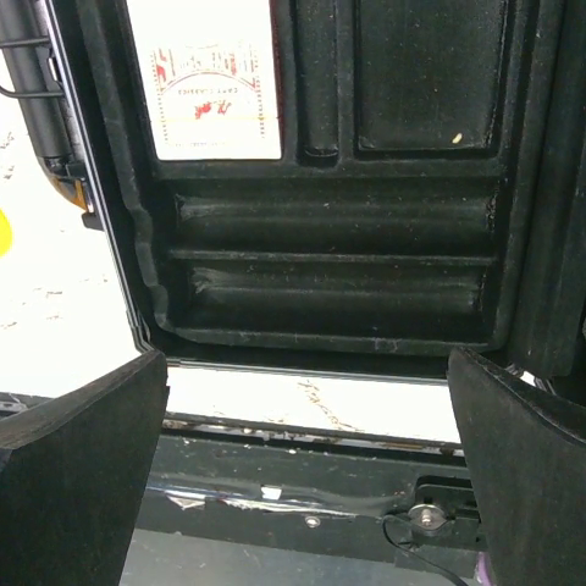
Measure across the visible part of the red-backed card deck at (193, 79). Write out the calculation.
Actual size ≈ 6.4 cm
Opposite edges: (143, 83), (274, 75)
Size in the image = sqrt((274 - 143)^2 + (83 - 75)^2) = 131 px
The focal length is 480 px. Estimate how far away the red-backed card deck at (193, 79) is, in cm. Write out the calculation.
Distance = focal length * actual size / size in the image = 480 * 6.4 / 131 = 23.5 cm
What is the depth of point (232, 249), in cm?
26.4
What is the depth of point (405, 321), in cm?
27.3
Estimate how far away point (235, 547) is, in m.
0.441
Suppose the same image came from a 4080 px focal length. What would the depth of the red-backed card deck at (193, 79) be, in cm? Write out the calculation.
Distance = focal length * actual size / size in the image = 4080 * 6.4 / 131 = 199.3 cm
